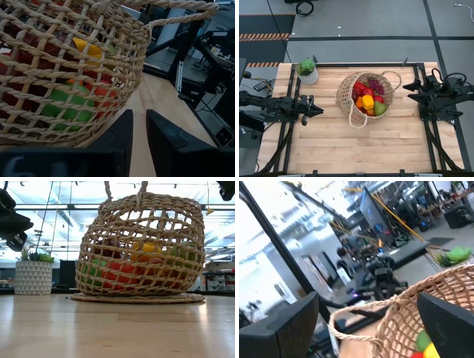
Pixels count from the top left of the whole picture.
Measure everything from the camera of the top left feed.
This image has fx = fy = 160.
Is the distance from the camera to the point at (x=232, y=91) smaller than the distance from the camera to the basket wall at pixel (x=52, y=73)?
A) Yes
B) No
B)
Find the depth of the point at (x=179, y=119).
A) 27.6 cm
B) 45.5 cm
B)
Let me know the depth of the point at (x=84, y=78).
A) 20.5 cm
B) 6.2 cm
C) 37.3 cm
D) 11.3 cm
A)
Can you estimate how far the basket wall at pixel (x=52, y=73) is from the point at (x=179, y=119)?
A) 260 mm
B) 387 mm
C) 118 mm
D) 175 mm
B)
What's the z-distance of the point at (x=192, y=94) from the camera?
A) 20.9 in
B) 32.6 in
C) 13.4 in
B)
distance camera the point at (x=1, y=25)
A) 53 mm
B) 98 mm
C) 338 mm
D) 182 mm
D)
